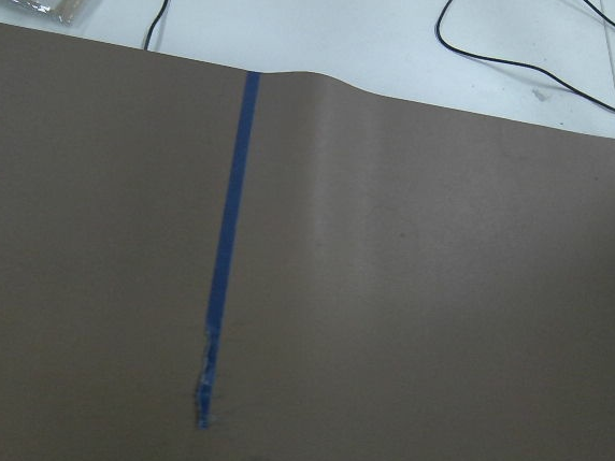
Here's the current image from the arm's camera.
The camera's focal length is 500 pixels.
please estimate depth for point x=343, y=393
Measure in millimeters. Roughly 309 mm.
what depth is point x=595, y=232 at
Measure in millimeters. Roughly 381 mm.
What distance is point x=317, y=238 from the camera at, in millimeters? Roughly 343 mm.
